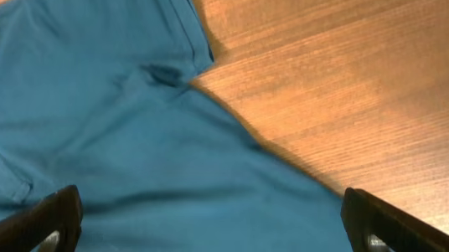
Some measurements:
Laterally, the shirt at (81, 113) lies away from the gripper tips by 17.2 centimeters to the left.
The separation between the fingertips and the sleeve measures 30.0 centimeters.
Looking down the gripper's axis, the fingertips are behind the shirt by 22.9 centimeters.
